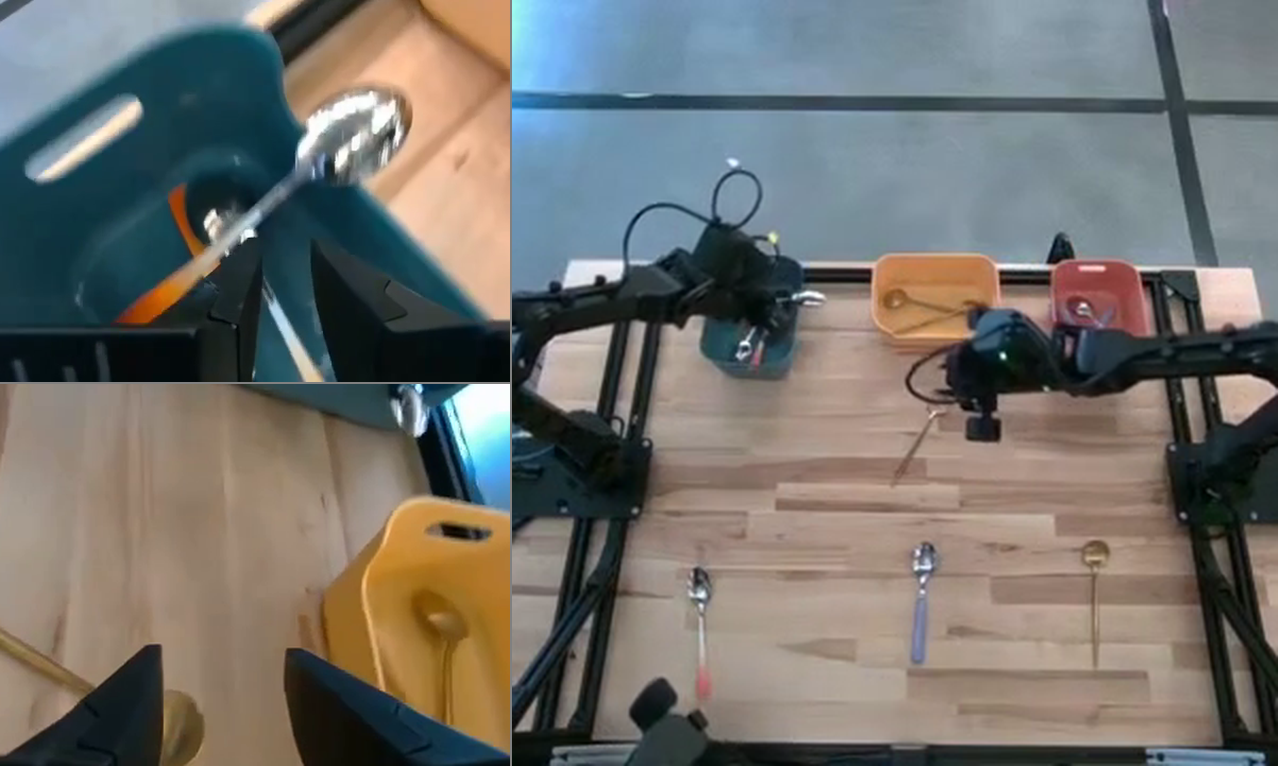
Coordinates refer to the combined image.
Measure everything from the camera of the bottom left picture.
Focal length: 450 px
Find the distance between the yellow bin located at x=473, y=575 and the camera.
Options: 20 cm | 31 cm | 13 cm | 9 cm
31 cm
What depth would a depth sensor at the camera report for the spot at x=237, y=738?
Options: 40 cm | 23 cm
23 cm
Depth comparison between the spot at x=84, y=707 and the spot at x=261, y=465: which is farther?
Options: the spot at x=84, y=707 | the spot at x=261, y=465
the spot at x=261, y=465
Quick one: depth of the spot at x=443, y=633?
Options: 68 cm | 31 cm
31 cm
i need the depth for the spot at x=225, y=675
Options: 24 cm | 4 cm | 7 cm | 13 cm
24 cm
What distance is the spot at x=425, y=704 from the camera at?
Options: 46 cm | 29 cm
29 cm
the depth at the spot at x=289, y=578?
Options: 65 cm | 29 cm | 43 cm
29 cm
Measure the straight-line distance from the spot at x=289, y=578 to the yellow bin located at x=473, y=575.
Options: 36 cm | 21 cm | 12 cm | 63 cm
12 cm
